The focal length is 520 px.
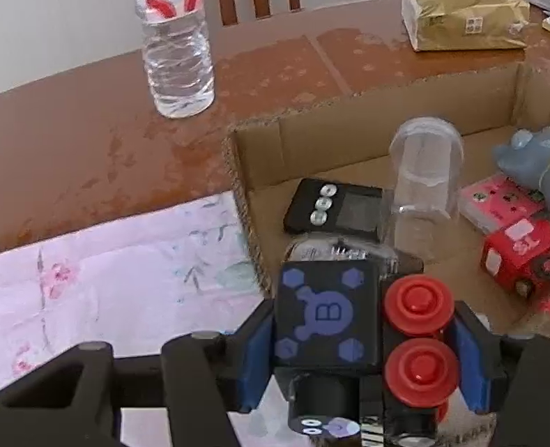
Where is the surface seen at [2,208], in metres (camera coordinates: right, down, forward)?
(-0.255, -0.009, 0.436)

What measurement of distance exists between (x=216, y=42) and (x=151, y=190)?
0.25 m

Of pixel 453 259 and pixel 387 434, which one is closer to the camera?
pixel 387 434

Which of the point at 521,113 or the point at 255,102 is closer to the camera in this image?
the point at 521,113

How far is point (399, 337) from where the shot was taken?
13.2 centimetres

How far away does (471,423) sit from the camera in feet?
0.68

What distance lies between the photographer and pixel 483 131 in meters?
0.41

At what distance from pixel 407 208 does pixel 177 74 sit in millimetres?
263

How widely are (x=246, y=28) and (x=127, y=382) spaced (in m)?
0.57

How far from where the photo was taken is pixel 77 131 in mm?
501

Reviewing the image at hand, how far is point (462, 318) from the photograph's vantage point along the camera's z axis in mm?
124

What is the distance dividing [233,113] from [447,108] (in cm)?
20.3

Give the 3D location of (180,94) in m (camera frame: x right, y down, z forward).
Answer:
(-0.091, -0.118, 0.471)

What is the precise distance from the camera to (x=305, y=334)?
0.13m

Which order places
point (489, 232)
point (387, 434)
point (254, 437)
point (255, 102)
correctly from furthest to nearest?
1. point (255, 102)
2. point (489, 232)
3. point (254, 437)
4. point (387, 434)

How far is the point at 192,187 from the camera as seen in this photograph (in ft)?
1.39

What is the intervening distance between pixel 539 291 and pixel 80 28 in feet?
3.96

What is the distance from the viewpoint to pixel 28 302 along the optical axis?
0.35 metres

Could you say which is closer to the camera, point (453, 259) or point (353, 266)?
point (353, 266)

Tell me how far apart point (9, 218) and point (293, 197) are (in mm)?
263

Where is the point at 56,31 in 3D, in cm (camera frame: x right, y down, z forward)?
(-55.5, -45.3, 114.1)

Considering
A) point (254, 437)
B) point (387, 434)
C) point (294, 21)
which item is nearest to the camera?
point (387, 434)

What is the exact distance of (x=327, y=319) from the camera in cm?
13.4
